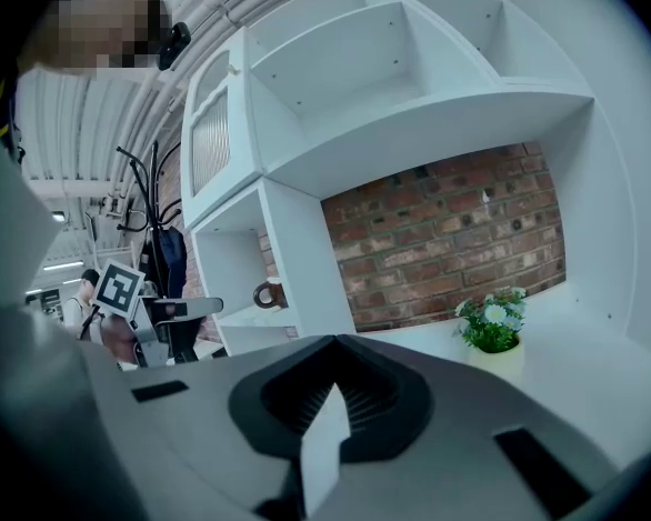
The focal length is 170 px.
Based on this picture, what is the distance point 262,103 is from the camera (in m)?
0.286

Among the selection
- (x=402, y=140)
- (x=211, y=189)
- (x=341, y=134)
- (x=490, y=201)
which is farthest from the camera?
(x=490, y=201)

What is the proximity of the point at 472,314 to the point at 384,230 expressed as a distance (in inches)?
13.13

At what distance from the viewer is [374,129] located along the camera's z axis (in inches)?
7.82

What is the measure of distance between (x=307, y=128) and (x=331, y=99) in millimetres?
125

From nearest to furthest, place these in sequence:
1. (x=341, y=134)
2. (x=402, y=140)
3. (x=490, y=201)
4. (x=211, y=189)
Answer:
(x=341, y=134)
(x=402, y=140)
(x=211, y=189)
(x=490, y=201)

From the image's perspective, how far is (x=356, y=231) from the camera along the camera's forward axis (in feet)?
1.751

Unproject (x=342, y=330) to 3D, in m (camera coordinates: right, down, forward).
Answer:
(0.042, 0.177, 0.404)

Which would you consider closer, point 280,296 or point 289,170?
point 289,170

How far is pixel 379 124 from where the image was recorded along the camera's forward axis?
190 mm

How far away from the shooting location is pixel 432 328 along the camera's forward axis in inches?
15.68

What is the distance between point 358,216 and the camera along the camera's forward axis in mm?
522

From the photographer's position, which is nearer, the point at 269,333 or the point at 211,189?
the point at 211,189

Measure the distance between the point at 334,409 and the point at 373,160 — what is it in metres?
0.530

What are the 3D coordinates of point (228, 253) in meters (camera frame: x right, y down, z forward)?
(-0.288, -0.018, 0.463)

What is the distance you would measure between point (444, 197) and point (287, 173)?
0.446m

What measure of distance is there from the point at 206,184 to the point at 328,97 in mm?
449

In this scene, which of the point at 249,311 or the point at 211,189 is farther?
the point at 249,311

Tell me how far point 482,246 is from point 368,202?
0.387 metres

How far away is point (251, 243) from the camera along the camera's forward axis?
55.4 centimetres

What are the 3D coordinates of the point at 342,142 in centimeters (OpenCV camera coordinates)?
(2.4, -18.0, 22.2)

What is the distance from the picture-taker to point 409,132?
0.213 meters

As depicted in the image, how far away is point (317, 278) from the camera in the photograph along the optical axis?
1.158ft
